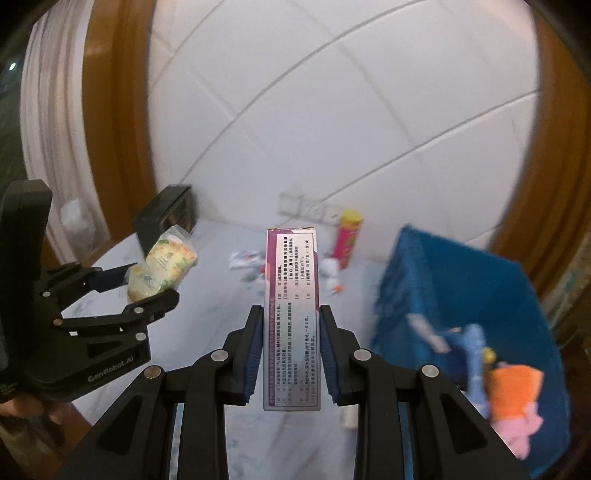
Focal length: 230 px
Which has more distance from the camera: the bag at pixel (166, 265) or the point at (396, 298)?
the point at (396, 298)
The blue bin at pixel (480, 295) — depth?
48.9 centimeters
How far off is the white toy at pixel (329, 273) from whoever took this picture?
69.3 centimeters
